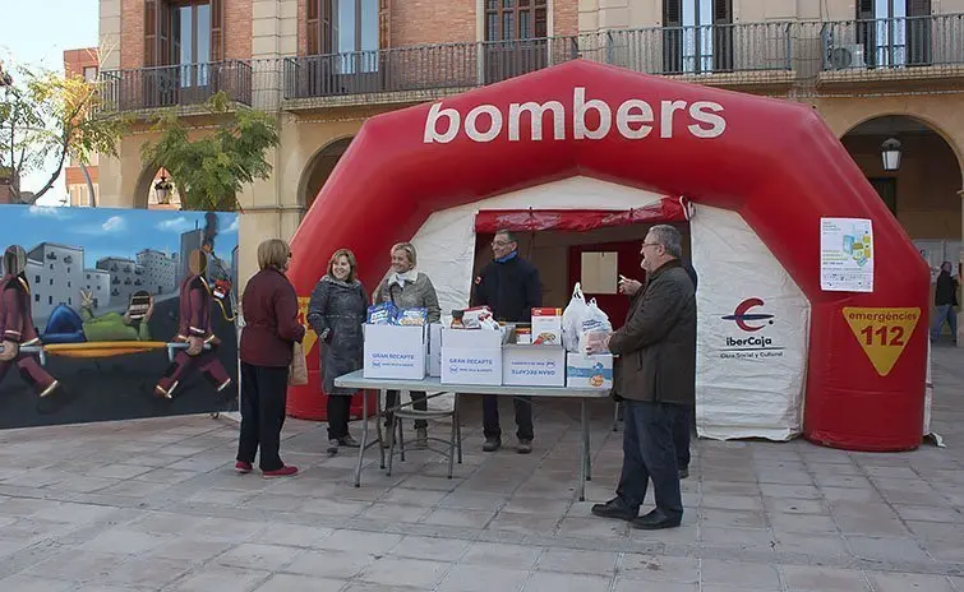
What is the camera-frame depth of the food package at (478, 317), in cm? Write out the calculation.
Edges: (462, 320), (497, 323)
Actual span across the line of sight ~ 23.0 cm
Apparent span = sqrt((497 - 462)**2 + (323 - 320)**2) = 35 px
Focal length ~ 880 px
Depth = focal length * actual span / apparent span = 880 * 23.0 / 35 = 578.3 cm
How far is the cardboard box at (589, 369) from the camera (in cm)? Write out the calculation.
Edges: (566, 371), (613, 371)
Actual span across the line of sight ~ 28.9 cm
Apparent span = 613 - 566 = 47 px
Depth = focal length * actual span / apparent span = 880 * 28.9 / 47 = 541.1 cm
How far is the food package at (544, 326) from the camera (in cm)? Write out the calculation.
Edges: (547, 307), (547, 344)
Actual span across the line of sight ~ 23.5 cm
Apparent span = 344 - 307 = 37 px
Depth = focal length * actual span / apparent span = 880 * 23.5 / 37 = 558.9 cm
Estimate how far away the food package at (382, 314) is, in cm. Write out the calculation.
Edges: (367, 312), (398, 312)
Actual span across the line of sight ~ 20.5 cm
Apparent span = 398 - 367 = 31 px
Depth = focal length * actual span / apparent span = 880 * 20.5 / 31 = 581.9 cm
